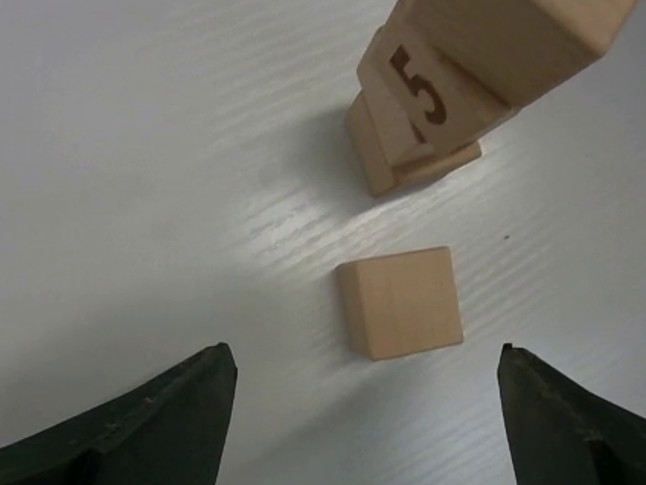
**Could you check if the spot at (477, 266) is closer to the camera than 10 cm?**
no

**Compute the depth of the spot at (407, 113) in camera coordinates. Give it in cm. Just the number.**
14.4

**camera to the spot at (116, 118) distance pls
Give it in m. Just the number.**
0.196

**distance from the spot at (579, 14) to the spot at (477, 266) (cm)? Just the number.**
12.6

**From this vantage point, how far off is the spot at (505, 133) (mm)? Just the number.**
212

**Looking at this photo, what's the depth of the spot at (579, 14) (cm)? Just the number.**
8.9

